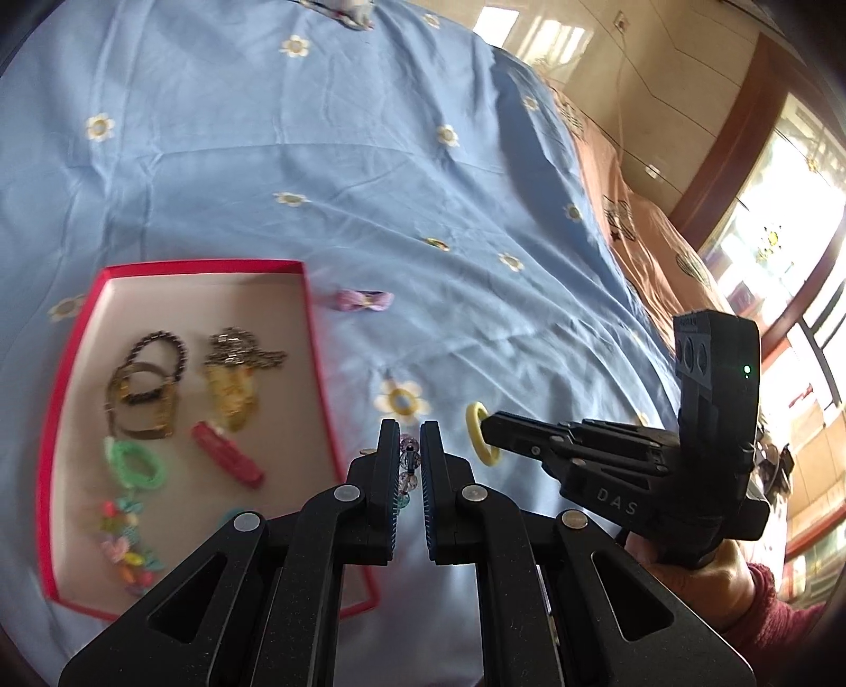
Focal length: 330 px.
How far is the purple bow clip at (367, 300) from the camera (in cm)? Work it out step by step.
Physical size ≈ 5.1 cm
Endpoints: (336, 300), (392, 300)
Size in the image = 392 - 336 = 56 px
Depth = focal length × physical size / size in the image = 330 × 5.1 / 56 = 30.1 cm
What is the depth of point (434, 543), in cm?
6.8
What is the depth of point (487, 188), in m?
0.57
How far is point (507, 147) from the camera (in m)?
0.60
